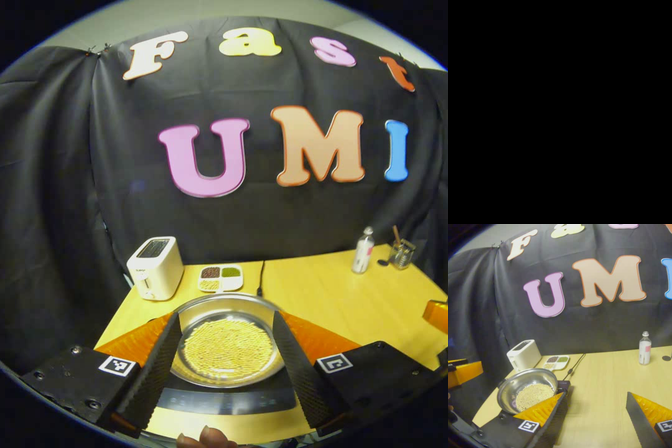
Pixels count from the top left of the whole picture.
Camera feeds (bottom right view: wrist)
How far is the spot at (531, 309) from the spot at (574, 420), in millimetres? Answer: Approx. 698 mm
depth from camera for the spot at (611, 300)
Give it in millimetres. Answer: Approx. 583 mm
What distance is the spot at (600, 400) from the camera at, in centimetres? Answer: Approx. 40 cm
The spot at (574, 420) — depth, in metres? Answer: Approx. 0.34 m
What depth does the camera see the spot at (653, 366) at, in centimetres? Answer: Approx. 46 cm
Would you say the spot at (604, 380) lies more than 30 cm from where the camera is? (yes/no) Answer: Yes
